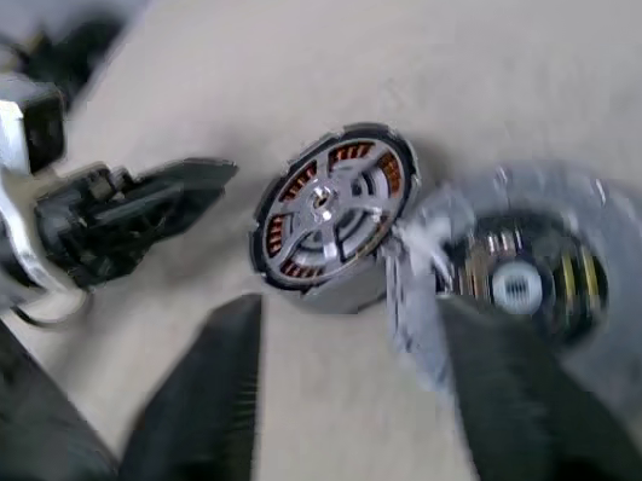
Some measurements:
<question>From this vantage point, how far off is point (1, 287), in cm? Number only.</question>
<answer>29.0</answer>
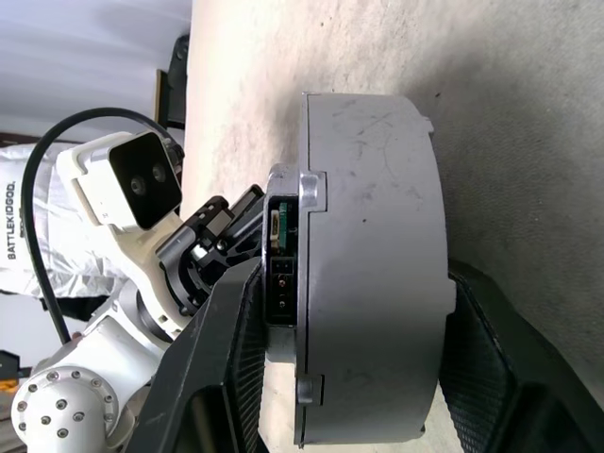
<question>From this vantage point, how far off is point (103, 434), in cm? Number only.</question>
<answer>23.1</answer>
